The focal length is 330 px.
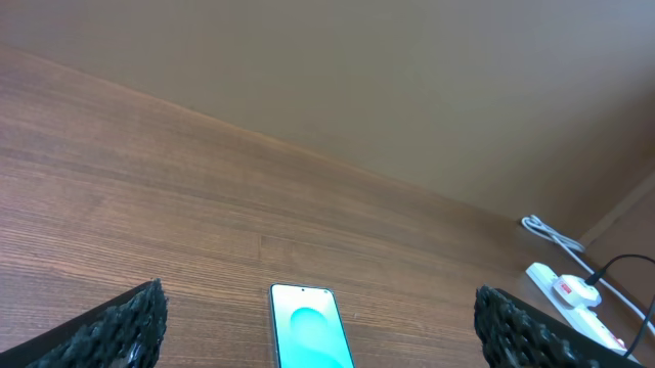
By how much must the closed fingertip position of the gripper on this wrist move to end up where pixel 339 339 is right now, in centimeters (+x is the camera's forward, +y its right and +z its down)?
(20.9, 1.1, 10.9)

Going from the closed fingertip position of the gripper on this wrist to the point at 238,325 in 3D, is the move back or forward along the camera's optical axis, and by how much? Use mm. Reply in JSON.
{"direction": "forward", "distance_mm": 184}

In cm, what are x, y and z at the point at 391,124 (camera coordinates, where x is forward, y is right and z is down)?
(64.4, 12.3, -11.8)

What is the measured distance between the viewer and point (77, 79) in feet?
1.579

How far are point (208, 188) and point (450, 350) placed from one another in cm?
34.1

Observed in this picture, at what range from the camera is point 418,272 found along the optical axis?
466 mm

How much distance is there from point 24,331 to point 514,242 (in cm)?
80.9

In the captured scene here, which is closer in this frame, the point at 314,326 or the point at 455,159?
the point at 314,326

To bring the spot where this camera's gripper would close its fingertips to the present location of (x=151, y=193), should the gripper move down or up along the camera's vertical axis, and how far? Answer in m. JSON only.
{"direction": "up", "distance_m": 0.024}

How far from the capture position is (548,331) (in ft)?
0.229

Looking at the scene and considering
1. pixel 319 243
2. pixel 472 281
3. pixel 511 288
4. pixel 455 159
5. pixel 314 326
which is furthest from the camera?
pixel 455 159

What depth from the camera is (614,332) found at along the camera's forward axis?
23.16 inches

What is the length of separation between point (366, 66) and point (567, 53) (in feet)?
1.304

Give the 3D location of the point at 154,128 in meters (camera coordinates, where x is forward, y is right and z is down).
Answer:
(0.470, -0.248, -0.081)

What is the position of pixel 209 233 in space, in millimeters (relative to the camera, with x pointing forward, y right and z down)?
(350, -126, 52)

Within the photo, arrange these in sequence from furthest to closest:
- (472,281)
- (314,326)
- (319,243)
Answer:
(472,281) > (319,243) > (314,326)

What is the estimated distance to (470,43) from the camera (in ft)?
1.912

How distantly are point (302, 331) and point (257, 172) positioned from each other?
10.41 inches

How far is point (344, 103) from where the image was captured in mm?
604

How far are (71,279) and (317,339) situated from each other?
0.663 ft

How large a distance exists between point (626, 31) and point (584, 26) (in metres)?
0.096

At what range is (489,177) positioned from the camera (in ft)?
2.521

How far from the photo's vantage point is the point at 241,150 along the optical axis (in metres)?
0.527

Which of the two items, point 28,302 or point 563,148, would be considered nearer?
point 28,302

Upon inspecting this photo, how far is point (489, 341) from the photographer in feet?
0.306

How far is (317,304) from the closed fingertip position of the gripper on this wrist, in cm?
24.8

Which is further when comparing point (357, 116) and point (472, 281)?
point (357, 116)
